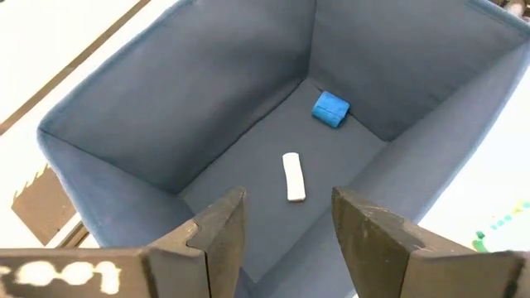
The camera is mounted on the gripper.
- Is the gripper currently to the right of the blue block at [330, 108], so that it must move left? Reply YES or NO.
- NO
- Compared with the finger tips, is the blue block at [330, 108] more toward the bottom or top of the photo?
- The blue block at [330, 108] is closer to the top edge than the finger tips.
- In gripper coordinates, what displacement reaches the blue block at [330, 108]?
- You'd move 3.9 in to the right, 1.3 in down and 14.6 in forward.
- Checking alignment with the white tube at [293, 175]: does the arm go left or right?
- Pretty sure it's right.
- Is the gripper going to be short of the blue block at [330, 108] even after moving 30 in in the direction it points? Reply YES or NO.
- NO
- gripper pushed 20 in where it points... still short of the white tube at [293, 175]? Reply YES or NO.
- NO
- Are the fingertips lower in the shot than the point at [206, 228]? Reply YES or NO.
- NO.
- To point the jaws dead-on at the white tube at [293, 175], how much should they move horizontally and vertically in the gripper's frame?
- To center the white tube at [293, 175] on the tool axis, the gripper moves 1.3 in to the right and 5.3 in down.
